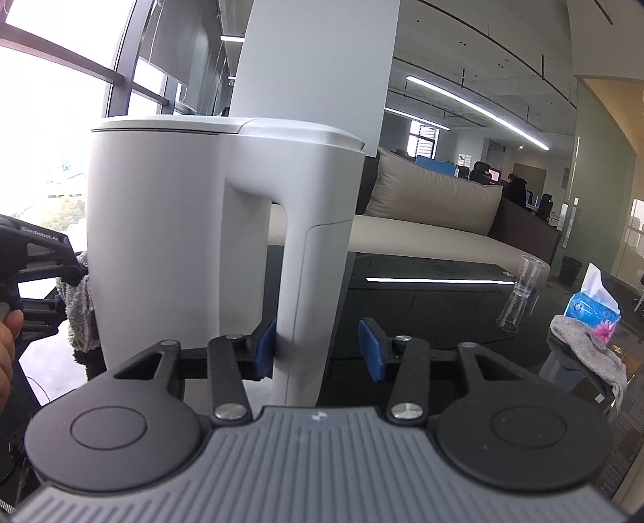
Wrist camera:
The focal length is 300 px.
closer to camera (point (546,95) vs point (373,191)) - point (373,191)
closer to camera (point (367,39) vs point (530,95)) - point (367,39)
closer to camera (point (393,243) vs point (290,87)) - point (393,243)
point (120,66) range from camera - 5.3 feet
